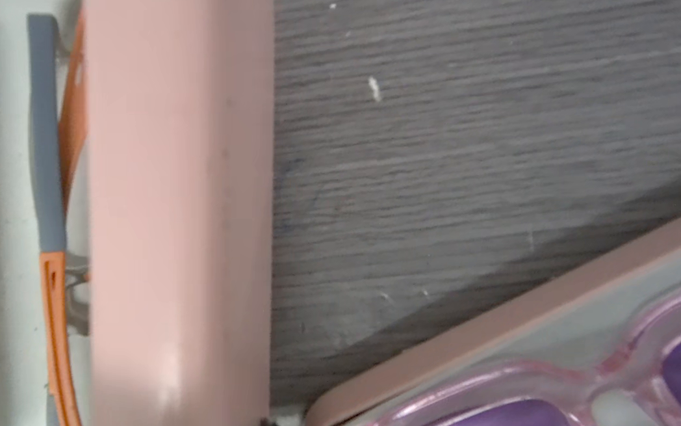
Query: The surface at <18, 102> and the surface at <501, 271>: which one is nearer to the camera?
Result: The surface at <18, 102>.
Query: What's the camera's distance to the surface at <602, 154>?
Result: 13.9 centimetres.
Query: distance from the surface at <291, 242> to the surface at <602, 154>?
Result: 8.4 centimetres.
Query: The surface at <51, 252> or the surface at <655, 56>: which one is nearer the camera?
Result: The surface at <51, 252>.
